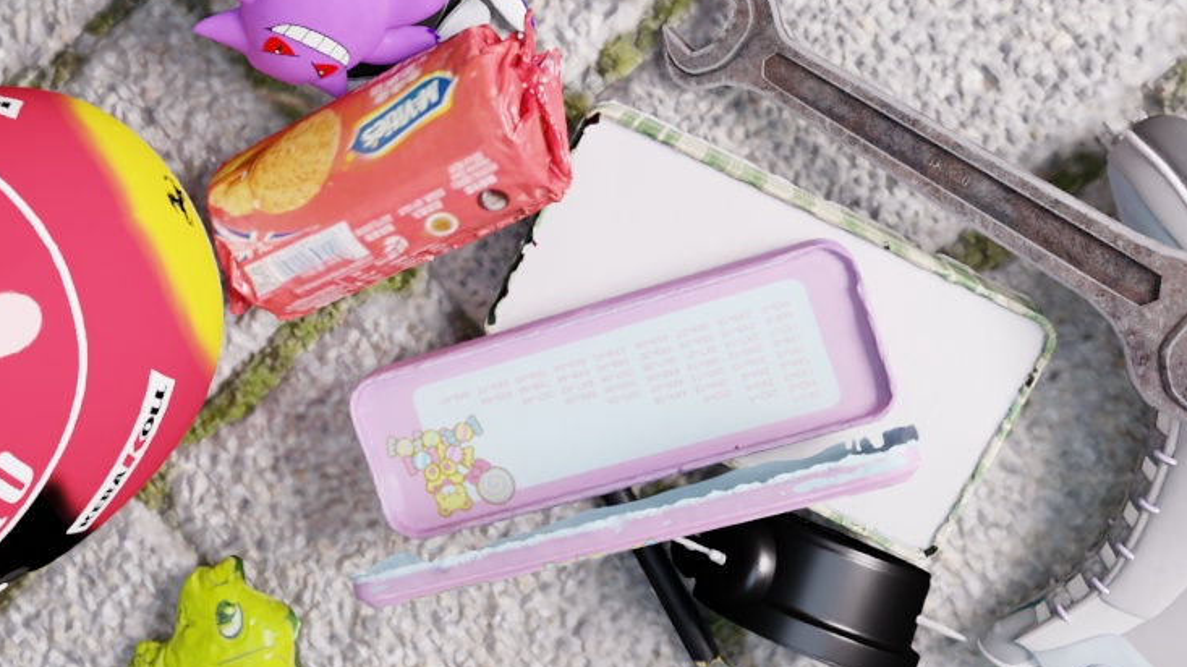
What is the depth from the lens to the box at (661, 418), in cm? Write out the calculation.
Edge pixels: (354, 577), (915, 436)
Physical size across the line of sight ~ 21.7 cm
Size in the image = sqrt((915 - 354)**2 + (577 - 436)**2) = 578 px
Focal length ~ 1490 px
Depth = focal length * physical size / size in the image = 1490 * 21.7 / 578 = 55.9 cm
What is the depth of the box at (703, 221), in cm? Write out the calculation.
Edge pixels: (540, 213), (997, 454)
Physical size across the line of sight ~ 21.2 cm
Size in the image = sqrt((997 - 540)**2 + (454 - 213)**2) = 517 px
Depth = focal length * physical size / size in the image = 1490 * 21.2 / 517 = 61.1 cm
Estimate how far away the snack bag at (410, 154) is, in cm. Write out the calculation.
Edge pixels: (214, 246), (561, 91)
Physical size across the line of sight ~ 15.6 cm
Size in the image = sqrt((561 - 214)**2 + (246 - 91)**2) = 380 px
Depth = focal length * physical size / size in the image = 1490 * 15.6 / 380 = 61.2 cm
